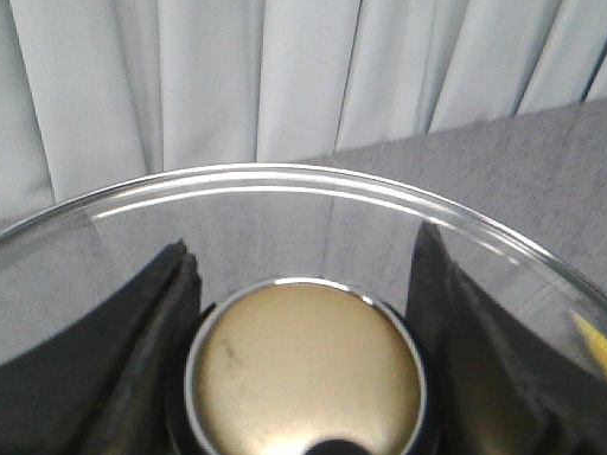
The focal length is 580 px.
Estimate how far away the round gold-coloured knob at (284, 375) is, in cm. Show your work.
True span ≈ 3.9 cm
Opposite edges: (185, 375), (426, 375)
Apparent span = 426 - 185 = 241 px
Distance = focal length * true span / apparent span = 580 * 3.9 / 241 = 9.4 cm
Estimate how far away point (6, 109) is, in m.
0.452
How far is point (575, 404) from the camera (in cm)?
7.0
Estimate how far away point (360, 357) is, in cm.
9.7
